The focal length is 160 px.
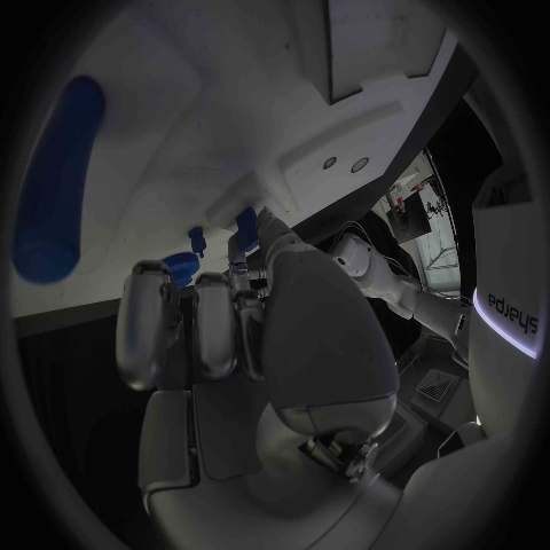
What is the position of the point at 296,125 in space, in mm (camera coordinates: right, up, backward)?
(16, 74, -78)

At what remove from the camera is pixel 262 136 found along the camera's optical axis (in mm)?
77

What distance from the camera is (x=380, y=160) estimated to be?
0.148 metres

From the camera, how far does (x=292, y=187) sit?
0.129 metres

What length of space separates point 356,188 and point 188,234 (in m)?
0.245

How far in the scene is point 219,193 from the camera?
0.338 ft

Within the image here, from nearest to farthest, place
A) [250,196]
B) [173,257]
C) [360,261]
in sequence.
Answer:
[250,196] < [173,257] < [360,261]

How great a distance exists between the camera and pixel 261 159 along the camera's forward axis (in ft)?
0.308

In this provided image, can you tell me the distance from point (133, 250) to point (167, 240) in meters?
0.032

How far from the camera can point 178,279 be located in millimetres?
163

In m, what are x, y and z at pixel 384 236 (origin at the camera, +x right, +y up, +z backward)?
(0.865, 0.231, -0.972)

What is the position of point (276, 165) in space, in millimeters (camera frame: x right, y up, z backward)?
(4, 66, -105)

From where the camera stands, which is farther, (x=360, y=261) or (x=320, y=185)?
(x=360, y=261)

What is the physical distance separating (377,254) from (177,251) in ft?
1.488

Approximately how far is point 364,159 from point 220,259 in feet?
0.744

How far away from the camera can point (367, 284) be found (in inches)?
14.52

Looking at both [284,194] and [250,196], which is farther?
[284,194]

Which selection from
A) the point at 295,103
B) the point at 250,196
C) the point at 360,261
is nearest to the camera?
the point at 295,103

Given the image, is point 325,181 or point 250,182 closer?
point 250,182

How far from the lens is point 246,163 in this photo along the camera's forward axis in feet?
0.297

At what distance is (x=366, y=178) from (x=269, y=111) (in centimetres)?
19.0

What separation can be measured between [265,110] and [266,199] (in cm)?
7.0

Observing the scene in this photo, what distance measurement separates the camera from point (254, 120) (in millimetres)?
65
